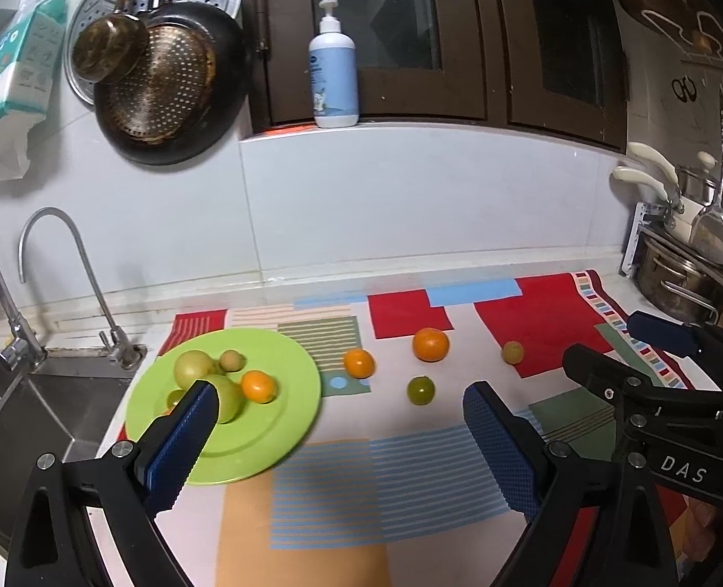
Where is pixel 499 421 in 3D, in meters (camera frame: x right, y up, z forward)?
(0.042, -0.038, 0.083)

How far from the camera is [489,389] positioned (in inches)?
3.95

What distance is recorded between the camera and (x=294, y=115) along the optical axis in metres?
0.394

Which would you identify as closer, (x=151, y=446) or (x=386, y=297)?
(x=151, y=446)

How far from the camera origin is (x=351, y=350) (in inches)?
13.12

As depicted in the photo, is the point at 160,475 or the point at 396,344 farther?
the point at 396,344

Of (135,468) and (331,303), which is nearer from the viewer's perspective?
(135,468)

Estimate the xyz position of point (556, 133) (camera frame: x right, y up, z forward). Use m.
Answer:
(0.364, 0.293, 0.442)

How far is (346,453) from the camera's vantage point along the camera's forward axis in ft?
0.825

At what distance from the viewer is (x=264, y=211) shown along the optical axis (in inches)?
15.55

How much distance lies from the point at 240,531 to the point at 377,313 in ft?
1.033

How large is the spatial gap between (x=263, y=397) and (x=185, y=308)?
0.791ft

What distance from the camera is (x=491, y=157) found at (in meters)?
0.395

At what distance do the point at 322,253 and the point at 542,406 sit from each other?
34.3 cm

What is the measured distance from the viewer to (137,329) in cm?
41.8

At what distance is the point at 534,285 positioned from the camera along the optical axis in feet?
1.499

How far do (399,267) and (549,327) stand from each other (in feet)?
0.780
